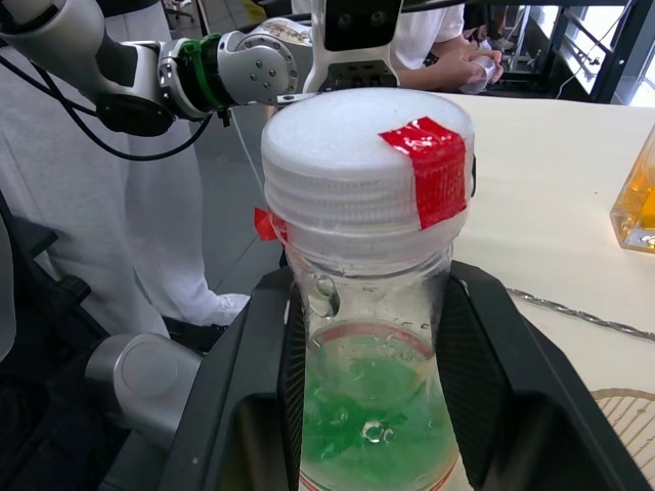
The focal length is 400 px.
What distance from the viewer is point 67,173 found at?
0.587 metres

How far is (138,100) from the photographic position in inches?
12.88

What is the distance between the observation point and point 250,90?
1.091 feet

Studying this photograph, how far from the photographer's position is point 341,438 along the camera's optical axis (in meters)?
0.100

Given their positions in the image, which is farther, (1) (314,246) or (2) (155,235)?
(2) (155,235)

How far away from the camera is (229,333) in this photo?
7.0 cm

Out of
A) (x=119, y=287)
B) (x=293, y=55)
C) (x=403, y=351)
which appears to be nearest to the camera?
(x=403, y=351)

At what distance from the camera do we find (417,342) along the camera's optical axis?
0.086m

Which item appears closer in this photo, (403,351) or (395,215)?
(395,215)

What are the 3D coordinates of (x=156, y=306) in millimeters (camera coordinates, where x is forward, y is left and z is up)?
(1050, 451, -171)

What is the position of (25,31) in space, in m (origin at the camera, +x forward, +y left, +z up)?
(0.268, 0.204, 0.141)

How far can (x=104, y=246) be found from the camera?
2.239ft

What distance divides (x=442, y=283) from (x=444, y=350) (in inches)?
0.60

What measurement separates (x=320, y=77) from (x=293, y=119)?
190 millimetres

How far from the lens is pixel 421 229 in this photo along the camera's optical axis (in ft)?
0.210

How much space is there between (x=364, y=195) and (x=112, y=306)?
32.15 inches

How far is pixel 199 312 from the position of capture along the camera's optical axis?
1.117m

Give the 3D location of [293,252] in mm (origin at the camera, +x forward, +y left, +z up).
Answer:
(72, 6, -2)

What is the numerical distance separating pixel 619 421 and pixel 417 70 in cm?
94.4

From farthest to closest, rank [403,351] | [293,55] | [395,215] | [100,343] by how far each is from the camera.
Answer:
[100,343], [293,55], [403,351], [395,215]

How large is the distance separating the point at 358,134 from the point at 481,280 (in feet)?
0.121

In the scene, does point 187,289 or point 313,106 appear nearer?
point 313,106

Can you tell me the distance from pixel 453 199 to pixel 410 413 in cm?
5.9
